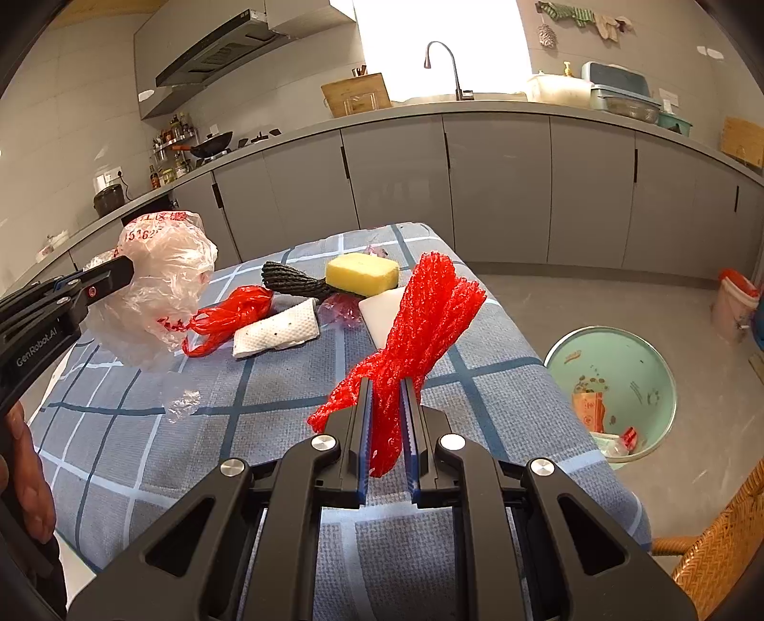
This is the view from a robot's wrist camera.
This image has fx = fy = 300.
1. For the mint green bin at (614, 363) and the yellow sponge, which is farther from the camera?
the mint green bin
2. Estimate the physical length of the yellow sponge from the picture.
0.077 m
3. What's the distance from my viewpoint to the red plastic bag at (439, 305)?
0.132 m
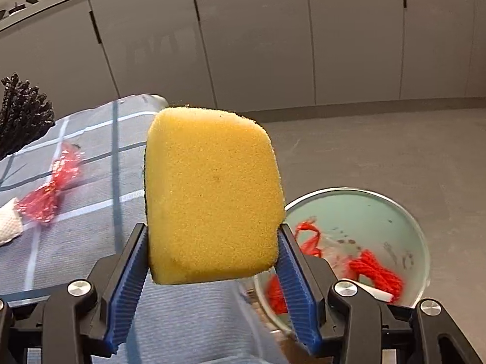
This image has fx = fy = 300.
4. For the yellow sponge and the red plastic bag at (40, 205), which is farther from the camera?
the red plastic bag
